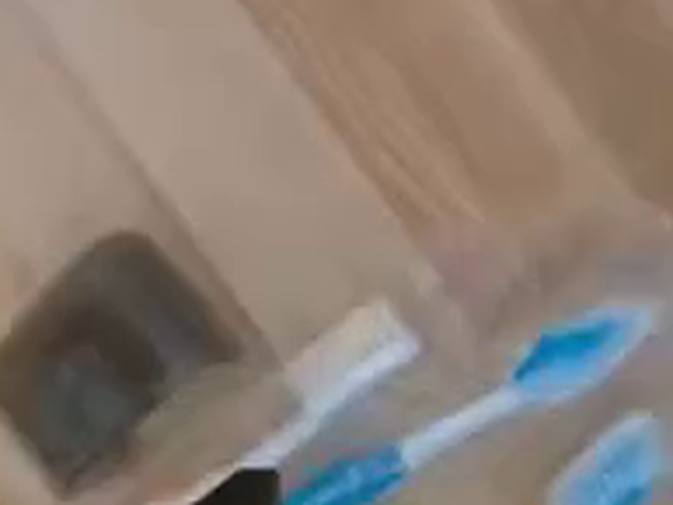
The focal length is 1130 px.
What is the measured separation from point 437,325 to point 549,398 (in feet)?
0.10

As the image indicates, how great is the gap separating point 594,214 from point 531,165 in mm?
16

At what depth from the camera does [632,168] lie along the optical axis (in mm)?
226

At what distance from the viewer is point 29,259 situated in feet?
0.93

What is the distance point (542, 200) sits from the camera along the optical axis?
9.22 inches

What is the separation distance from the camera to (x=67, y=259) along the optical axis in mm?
280

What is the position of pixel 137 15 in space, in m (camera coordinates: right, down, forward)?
(-0.045, -0.053, 0.261)

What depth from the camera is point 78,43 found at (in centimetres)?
26.8

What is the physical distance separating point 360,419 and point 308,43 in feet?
0.28

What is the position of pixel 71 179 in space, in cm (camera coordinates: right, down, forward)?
(-6.3, -1.7, 27.6)

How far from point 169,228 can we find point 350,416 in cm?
6.1

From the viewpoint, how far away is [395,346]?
9.92 inches

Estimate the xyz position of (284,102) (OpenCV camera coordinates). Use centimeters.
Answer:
(-1.1, -3.3, 25.2)

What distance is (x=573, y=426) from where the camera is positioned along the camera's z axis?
0.788ft

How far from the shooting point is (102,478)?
289mm

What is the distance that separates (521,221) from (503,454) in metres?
0.05

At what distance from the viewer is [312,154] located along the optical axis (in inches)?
9.90
